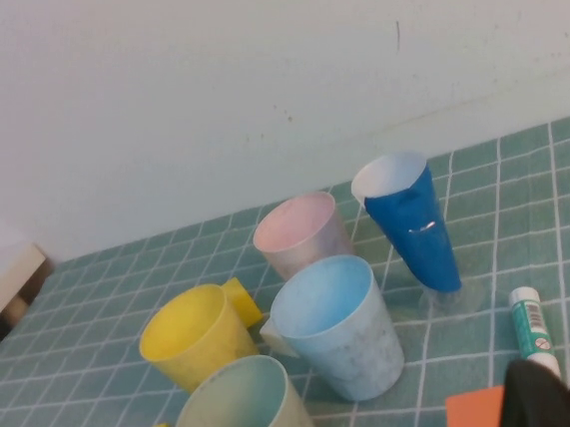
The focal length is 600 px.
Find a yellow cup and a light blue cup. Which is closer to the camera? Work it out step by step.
Yellow cup: at (196, 327), depth: about 47.6 cm
Light blue cup: at (329, 314), depth: about 42.5 cm
Compare the depths: 42.5 < 47.6
Closer to the camera: light blue cup
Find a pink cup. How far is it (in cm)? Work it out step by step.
Pixel: (311, 219)
Opposite edges: (260, 251), (340, 218)
Size in pixels = sqrt((340 - 260)^2 + (251 - 218)^2) = 87 px
Physical size: about 6.9 cm
Distance from the camera = focal length * physical size / size in pixels = 600 * 6.9 / 87 = 47.6 cm
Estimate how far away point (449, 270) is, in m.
0.418
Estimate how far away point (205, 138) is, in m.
0.670
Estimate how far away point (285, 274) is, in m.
0.477
